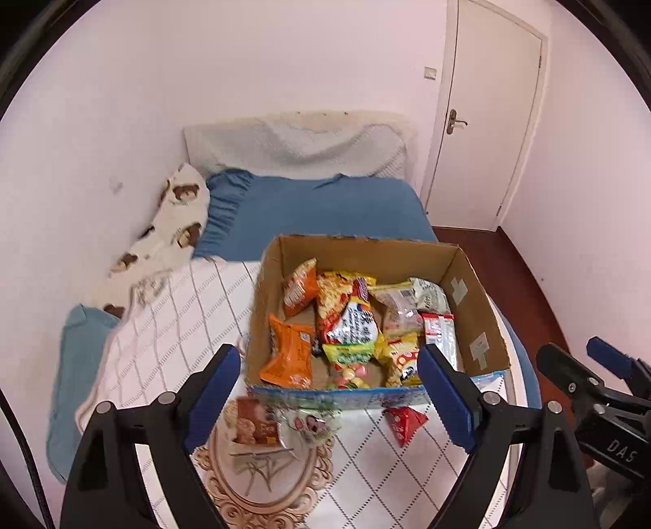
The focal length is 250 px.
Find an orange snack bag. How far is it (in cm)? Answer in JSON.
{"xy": [301, 289], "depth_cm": 37.2}
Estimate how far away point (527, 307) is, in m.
1.37
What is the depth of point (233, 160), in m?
1.41
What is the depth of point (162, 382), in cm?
31.9
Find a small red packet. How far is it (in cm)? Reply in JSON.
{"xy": [405, 421], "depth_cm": 27.5}
